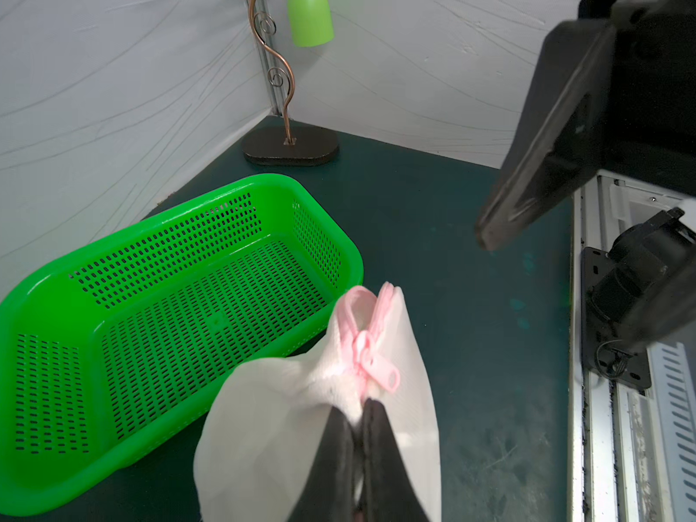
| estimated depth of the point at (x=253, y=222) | 0.480 meters |
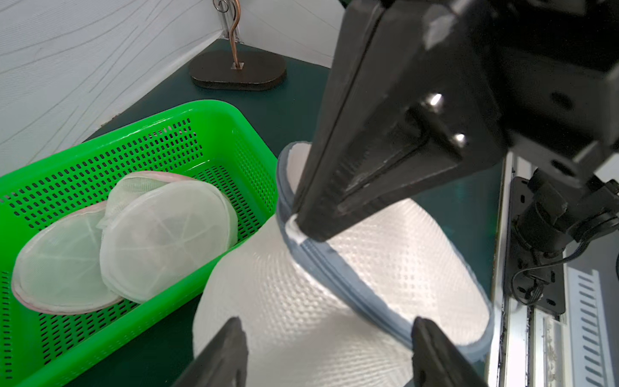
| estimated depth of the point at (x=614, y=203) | 0.276 meters |
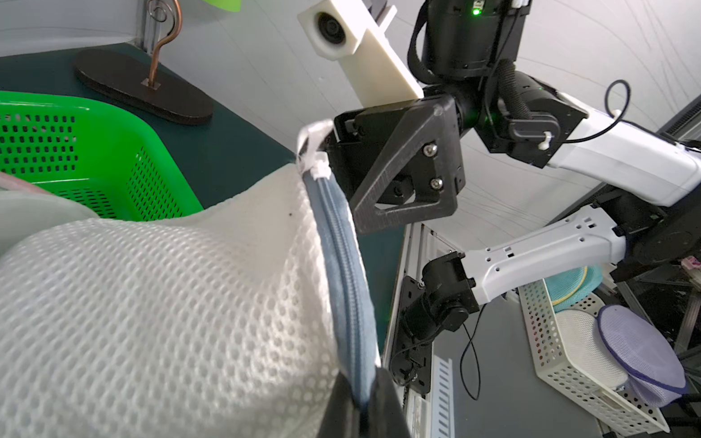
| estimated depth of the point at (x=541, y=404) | 0.564 meters |
